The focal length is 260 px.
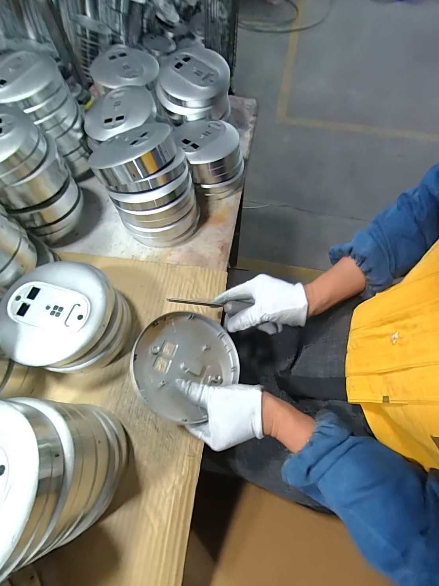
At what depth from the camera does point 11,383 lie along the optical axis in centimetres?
35.5

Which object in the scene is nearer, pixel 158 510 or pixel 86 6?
pixel 158 510

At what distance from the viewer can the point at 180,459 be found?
342 millimetres

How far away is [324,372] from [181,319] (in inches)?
8.31

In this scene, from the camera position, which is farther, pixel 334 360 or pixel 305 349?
pixel 305 349

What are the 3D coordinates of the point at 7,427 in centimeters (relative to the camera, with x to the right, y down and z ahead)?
(-17.6, 11.1, 22.0)

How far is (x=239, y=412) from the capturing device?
0.294 m

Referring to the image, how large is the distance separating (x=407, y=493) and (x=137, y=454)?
11.86 inches

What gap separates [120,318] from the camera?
1.186ft

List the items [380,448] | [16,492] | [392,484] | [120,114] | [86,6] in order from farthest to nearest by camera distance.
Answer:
1. [86,6]
2. [120,114]
3. [380,448]
4. [392,484]
5. [16,492]

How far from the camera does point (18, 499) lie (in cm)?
19.7

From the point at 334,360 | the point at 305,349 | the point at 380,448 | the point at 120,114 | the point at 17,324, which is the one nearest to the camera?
the point at 380,448

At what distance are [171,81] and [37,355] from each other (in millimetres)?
519

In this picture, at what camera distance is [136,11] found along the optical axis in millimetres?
1005

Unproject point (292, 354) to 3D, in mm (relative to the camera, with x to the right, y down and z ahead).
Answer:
(123, 103, 441)

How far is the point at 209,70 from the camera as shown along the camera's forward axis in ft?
1.639

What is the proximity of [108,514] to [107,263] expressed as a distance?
0.352 m

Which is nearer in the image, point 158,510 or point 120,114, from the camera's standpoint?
point 158,510

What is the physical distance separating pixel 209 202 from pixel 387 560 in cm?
53.9

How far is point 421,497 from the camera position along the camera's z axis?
240mm

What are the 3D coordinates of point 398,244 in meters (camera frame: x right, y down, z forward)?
(0.227, -0.061, 0.334)

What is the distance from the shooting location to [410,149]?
1582 millimetres

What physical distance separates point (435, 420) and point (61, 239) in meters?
0.567
